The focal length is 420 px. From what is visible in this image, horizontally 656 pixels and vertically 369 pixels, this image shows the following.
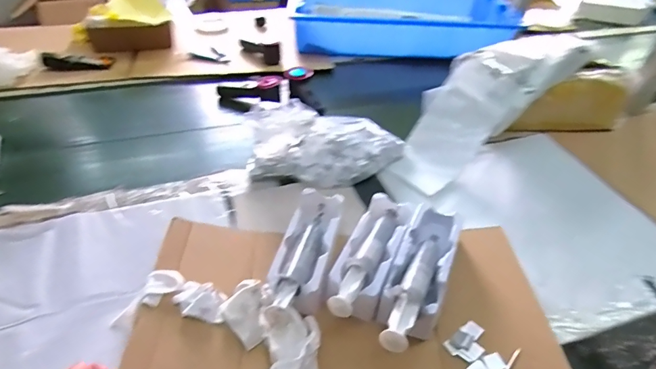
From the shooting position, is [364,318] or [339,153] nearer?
[364,318]

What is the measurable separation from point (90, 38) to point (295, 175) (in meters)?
0.807

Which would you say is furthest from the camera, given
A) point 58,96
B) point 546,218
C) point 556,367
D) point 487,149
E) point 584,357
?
point 584,357

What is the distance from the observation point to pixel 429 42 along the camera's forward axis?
116.3 centimetres

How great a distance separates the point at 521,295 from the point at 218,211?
0.463 m

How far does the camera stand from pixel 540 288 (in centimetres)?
64.2

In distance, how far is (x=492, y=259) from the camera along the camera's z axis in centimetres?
59.7

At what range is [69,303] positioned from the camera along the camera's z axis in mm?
542

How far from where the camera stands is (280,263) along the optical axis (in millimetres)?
532

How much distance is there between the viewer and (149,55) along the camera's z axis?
1.143m

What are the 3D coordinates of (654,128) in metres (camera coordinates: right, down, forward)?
(0.732, -0.125, 0.940)

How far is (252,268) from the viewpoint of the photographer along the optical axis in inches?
23.73

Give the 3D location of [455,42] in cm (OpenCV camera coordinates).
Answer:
(34.9, -38.8, 114.6)

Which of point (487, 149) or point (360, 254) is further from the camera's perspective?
point (487, 149)

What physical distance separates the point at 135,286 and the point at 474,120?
2.067 feet

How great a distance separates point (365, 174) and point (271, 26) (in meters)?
0.785

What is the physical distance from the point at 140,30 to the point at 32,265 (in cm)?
77.3

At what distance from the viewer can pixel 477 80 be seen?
0.797 meters

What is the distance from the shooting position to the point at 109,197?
69.3 cm

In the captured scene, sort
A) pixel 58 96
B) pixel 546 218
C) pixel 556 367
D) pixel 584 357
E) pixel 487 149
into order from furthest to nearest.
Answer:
1. pixel 584 357
2. pixel 58 96
3. pixel 487 149
4. pixel 546 218
5. pixel 556 367

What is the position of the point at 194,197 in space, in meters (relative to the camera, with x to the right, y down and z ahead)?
(-0.224, 0.022, 0.704)

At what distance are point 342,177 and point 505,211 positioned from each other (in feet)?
0.979

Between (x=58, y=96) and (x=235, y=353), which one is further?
(x=58, y=96)
